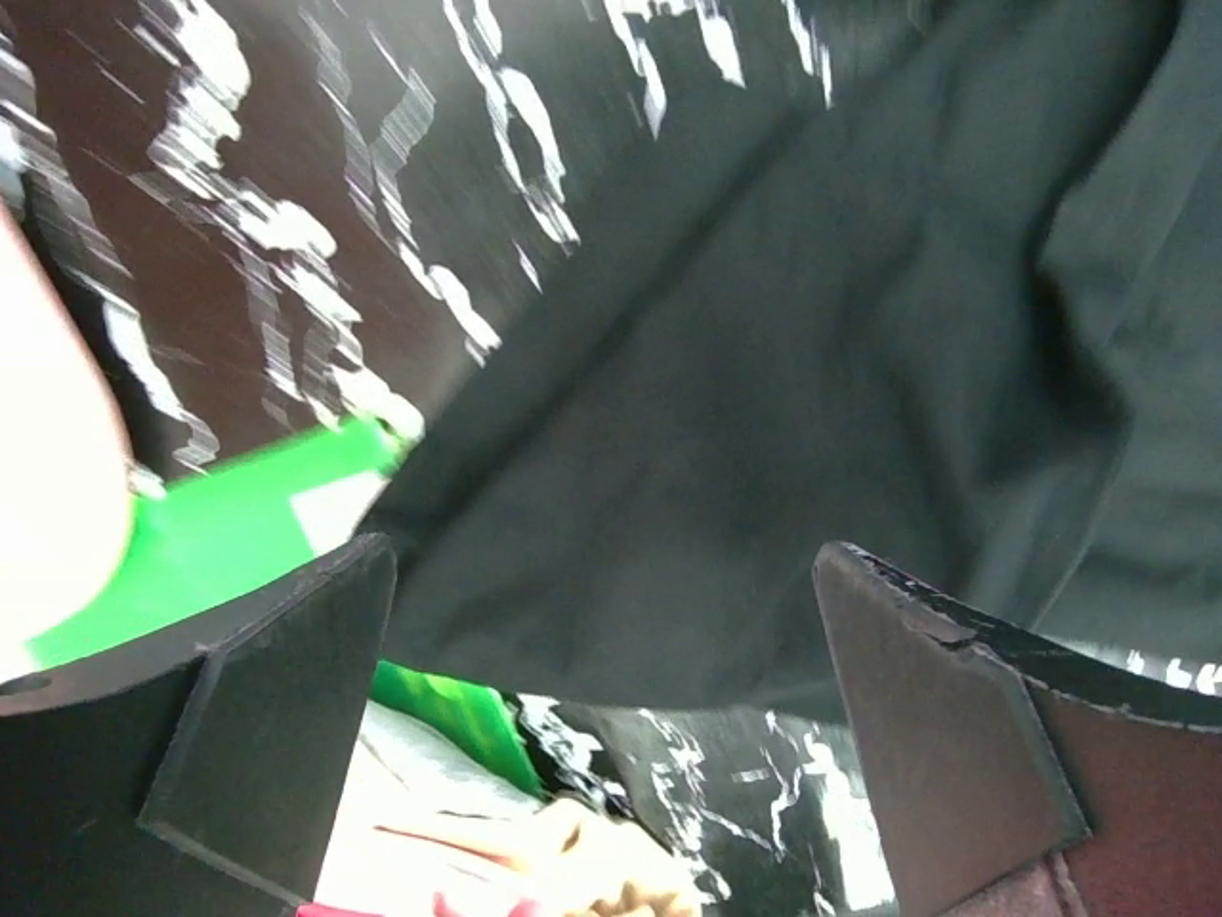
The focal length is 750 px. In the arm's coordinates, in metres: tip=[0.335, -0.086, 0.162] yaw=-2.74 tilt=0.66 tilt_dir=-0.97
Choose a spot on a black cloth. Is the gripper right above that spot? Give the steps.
Black cloth: at (905, 319)
Spot straight below the gripper: (667, 431)
Error right in the picture ≈ 0.085 m
Error up in the picture ≈ 0.044 m
Picture right, in the arm's axes = (cos(yaw), sin(yaw)) = (cos(-2.74), sin(-2.74)) = (-0.920, -0.391)
Picture up, in the arm's axes = (-sin(yaw), cos(yaw)) = (0.391, -0.920)
Move = error right × picture right + error up × picture up = 0.085 × (-0.920, -0.391) + 0.044 × (0.391, -0.920) = (-0.061, -0.074) m
New position = tip + move = (0.335, -0.086) + (-0.061, -0.074) = (0.274, -0.160) m
Length of the move = √((-0.061)² + (-0.074)²) = 0.096 m
Lined up (within 0.02 m)? 0.096 ≥ 0.02, so no
